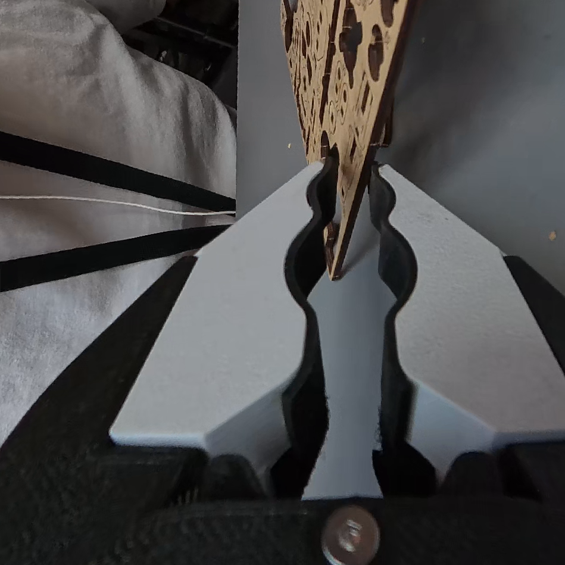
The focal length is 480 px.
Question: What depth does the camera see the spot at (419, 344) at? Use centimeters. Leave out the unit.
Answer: 7.7

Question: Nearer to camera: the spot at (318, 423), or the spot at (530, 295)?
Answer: spot at (530, 295)

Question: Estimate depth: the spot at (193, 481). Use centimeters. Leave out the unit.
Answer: 6.9

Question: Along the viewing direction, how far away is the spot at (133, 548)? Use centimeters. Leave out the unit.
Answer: 5.8

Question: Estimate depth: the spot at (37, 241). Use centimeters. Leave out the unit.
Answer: 28.9

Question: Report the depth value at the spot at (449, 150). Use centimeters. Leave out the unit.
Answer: 14.1

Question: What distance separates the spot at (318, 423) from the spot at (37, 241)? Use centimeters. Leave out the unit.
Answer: 18.8

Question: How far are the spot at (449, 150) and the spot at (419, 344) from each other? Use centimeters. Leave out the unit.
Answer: 8.8

